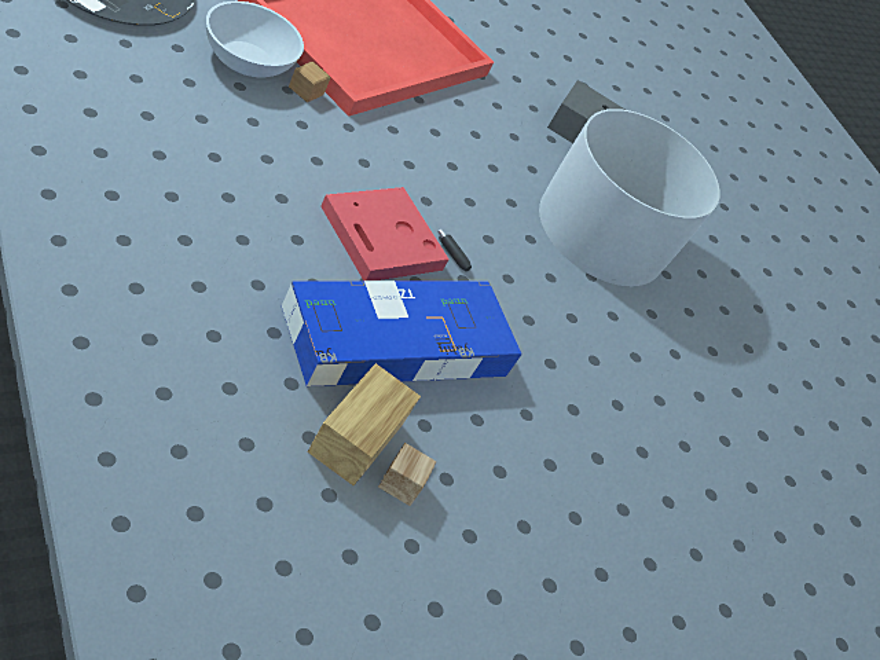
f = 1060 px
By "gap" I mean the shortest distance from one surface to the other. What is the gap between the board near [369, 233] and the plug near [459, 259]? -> About 1.4 centimeters.
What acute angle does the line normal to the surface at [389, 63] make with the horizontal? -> About 90 deg.
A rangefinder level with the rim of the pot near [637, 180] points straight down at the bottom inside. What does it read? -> About 10.4 centimeters.
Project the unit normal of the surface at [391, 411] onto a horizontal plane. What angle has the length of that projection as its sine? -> About 0 deg.
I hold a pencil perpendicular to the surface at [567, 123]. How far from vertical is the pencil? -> About 90 deg.
